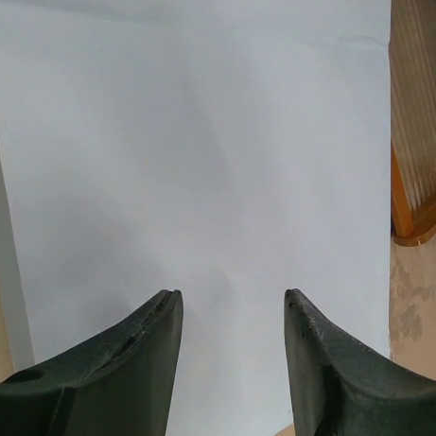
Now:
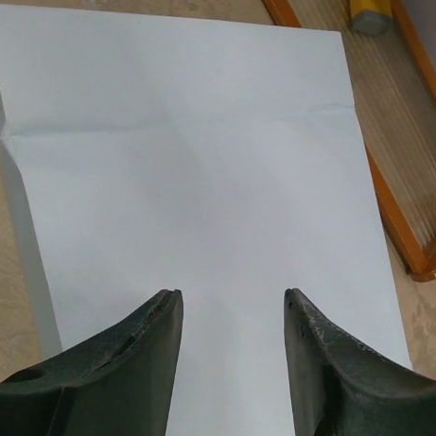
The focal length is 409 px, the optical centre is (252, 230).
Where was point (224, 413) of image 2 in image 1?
[196, 364]
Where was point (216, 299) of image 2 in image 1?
[204, 242]
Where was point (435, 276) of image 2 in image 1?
[418, 243]
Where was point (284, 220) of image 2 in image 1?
[291, 164]
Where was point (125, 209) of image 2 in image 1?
[112, 121]
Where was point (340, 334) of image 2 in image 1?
on the gripper
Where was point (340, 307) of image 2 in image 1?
[333, 267]
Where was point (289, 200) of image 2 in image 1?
[301, 141]
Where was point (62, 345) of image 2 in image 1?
[20, 275]
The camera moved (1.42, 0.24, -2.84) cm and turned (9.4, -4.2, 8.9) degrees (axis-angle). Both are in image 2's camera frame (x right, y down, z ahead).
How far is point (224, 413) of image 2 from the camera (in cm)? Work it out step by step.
Match in image 1: (196, 364)
Lens distortion: small
Without the rotation = (196, 364) rotated by (-9.4, 4.2, -8.9) degrees = (251, 447)
Disparity in y = 447 − 413 = 34 px
Pixels from centre = 447 − 230 = 217 px
Depth = (focal length × move down − pixels from centre × move ahead) / disparity = (409 × 0.24 − 217 × (-2.84)) / 34 = (98.16 − (-616.28)) / 34 = 714.44 / 34 = 21.0 cm
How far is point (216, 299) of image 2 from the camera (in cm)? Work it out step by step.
Match in image 1: (204, 242)
Lens distortion: small
Without the rotation = (204, 242) rotated by (-9.4, 4.2, -8.9) degrees = (241, 315)
Disparity in x = 241 − 216 = 25 px
Pixels from centre = 241 − 252 = -11 px
Depth = (focal length × move right − pixels from centre × move ahead) / disparity = (409 × 1.42 − (-11) × (-2.84)) / 25 = (580.78 − 31.24) / 25 = 549.54 / 25 = 22.0 cm
